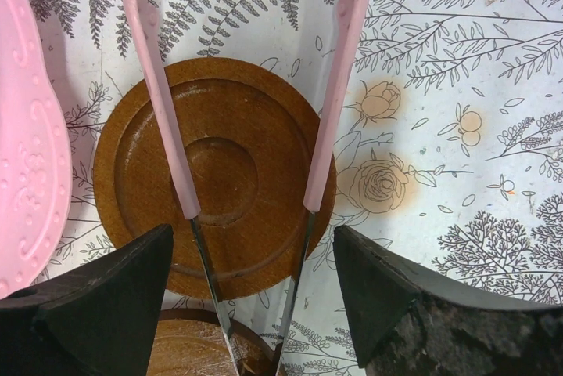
[INFO] distance from fingertips to the pink-handled utensil at [181, 170]: 0.04 m
